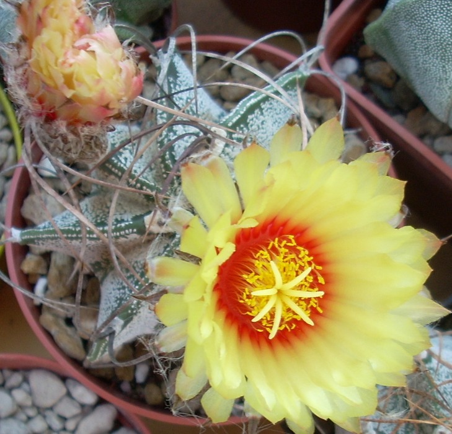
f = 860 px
Give me the width of the terracotta pot seen at (21, 252), please. Measure in cm.
11.0cm
So how long's the gray stone seen at (63, 335), in cm?
1.8cm
Quick one: depth of the gray stone seen at (63, 335), in cm?
24.4cm
Now find how far the gray stone seen at (63, 335) is from the terracotta pot seen at (21, 252). Measure in cm.
2.8cm
